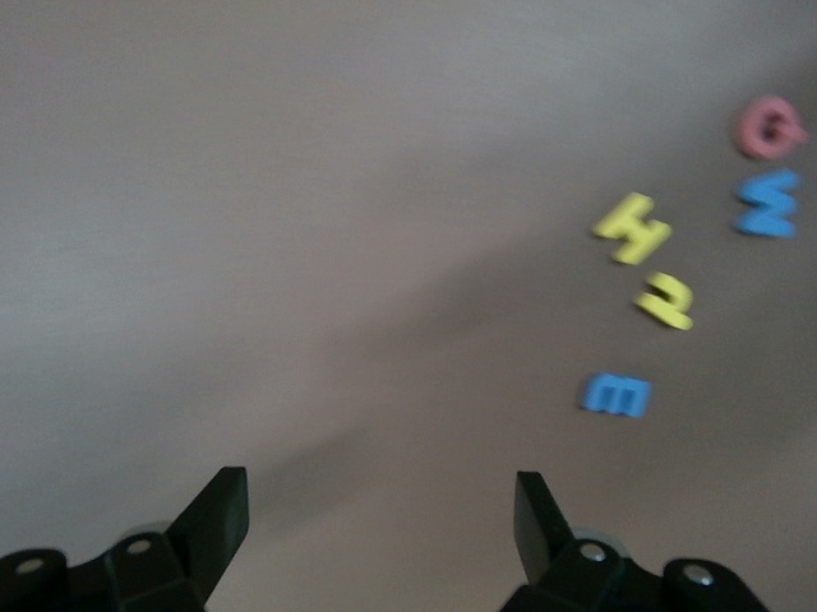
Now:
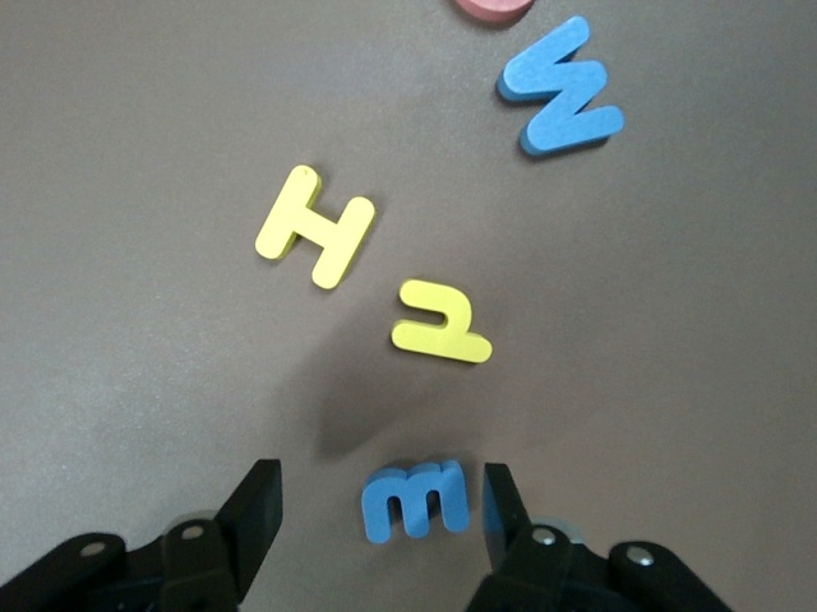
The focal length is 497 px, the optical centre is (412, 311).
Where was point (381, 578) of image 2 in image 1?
[576, 433]
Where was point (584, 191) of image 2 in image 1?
[753, 257]
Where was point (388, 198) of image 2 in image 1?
[666, 225]
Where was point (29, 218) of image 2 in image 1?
[486, 166]
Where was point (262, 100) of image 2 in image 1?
[628, 150]
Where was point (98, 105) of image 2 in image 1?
[549, 119]
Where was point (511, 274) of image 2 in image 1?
[705, 287]
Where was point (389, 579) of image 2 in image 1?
[580, 435]
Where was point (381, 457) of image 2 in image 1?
[605, 364]
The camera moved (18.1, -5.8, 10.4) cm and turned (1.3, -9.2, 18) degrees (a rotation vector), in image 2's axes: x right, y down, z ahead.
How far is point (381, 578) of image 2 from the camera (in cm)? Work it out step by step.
In image 1: (576, 433)
Lens distortion: small
Corrected for the turn = (576, 433) rotated by (-1.3, 9.2, -18) degrees = (705, 380)
Shift in x = 705 - 381 = 324 px
Pixels from centre = 705 - 412 = 293 px
Depth = (focal length * move right - pixels from centre * move ahead) / shift = (497 * 18.1 - 293 * 10.4) / 324 = (8995.7 - 3047.2) / 324 = 5948.5 / 324 = 18.4 cm
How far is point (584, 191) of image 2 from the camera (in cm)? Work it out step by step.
In image 1: (753, 257)
Lens distortion: small
Corrected for the turn = (753, 257) rotated by (-1.3, 9.2, -18) degrees = (844, 133)
Shift in x = 844 - 584 = 260 px
Pixels from centre = 844 - 412 = 432 px
Depth = (focal length * move right - pixels from centre * move ahead) / shift = (497 * 18.1 - 432 * 10.4) / 260 = (8995.7 - 4492.8) / 260 = 4502.9 / 260 = 17.3 cm
